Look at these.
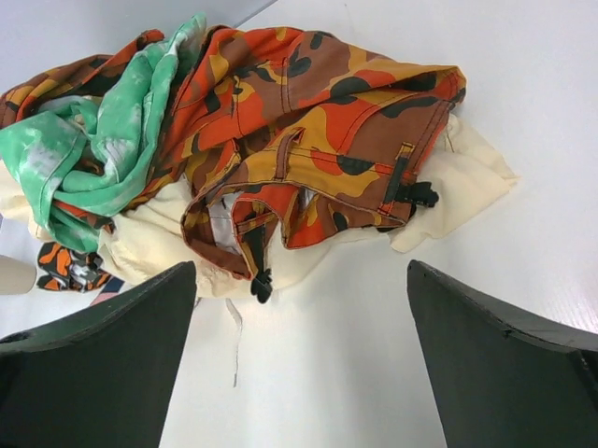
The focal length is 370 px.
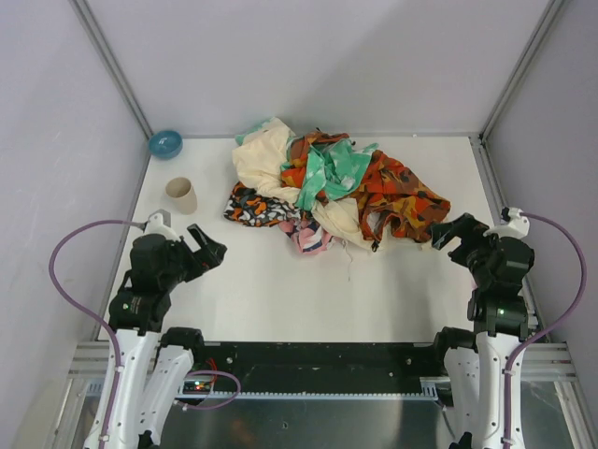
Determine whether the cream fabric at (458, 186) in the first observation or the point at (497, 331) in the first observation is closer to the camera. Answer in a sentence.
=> Pretty sure it's the point at (497, 331) in the first observation.
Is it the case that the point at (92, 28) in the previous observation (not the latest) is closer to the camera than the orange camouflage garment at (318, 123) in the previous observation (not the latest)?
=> no
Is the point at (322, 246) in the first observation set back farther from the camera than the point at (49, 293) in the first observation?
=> no
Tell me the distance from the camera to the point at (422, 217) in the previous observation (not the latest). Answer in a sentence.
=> It's 33.2 cm away.
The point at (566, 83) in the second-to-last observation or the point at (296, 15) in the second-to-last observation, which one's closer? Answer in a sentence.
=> The point at (566, 83) in the second-to-last observation is in front.
